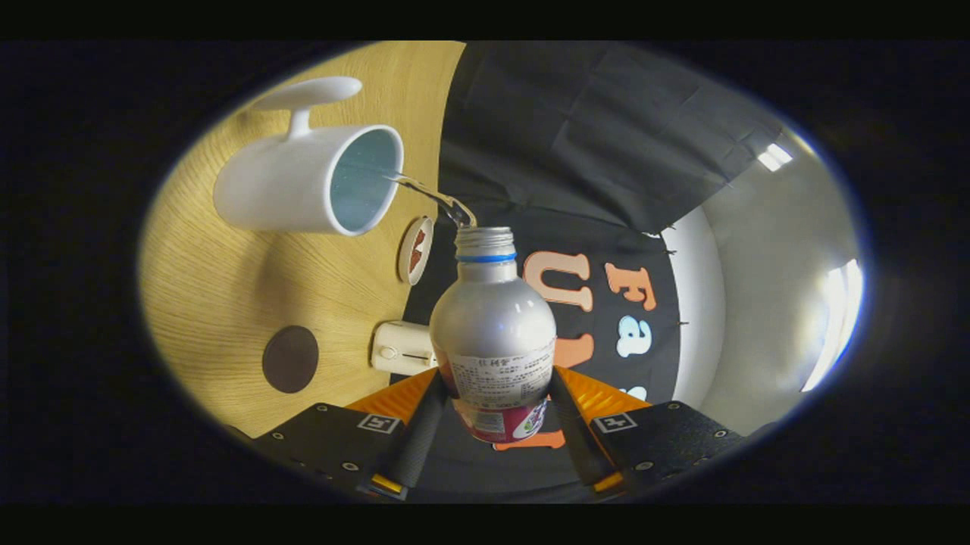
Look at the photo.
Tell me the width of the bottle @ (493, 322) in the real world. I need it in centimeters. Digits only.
5.9
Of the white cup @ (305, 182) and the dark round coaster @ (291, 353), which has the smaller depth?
white cup
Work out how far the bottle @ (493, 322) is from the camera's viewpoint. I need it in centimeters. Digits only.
10.0
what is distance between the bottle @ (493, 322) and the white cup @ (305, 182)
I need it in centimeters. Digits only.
9.8
